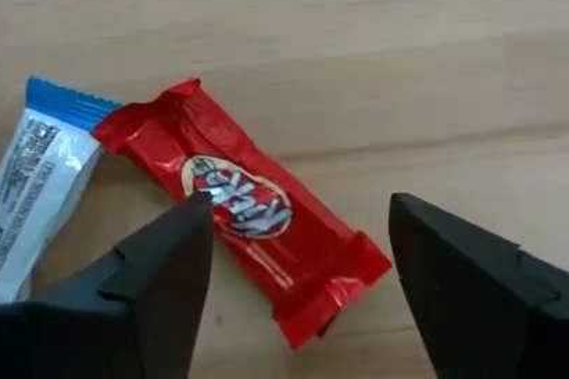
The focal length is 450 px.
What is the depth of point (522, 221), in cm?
13.9
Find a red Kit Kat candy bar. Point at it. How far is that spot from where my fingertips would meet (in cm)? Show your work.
Where the fingertips would meet: at (303, 211), depth ≈ 11.0 cm
Red Kit Kat candy bar: at (311, 261), depth ≈ 13.0 cm
Forward = object depth - fingertip depth = 13.0 - 11.0 = 2.0 cm
Right of the fingertips ≈ 0.4 cm
Down from the fingertips ≈ 1.8 cm
Straight-line distance = sqrt(forward^2 + right^2 + down^2) = sqrt(2.0^2 + 0.4^2 + 1.8^2) = 2.7 cm
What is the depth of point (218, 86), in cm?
14.8
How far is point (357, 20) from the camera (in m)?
0.15
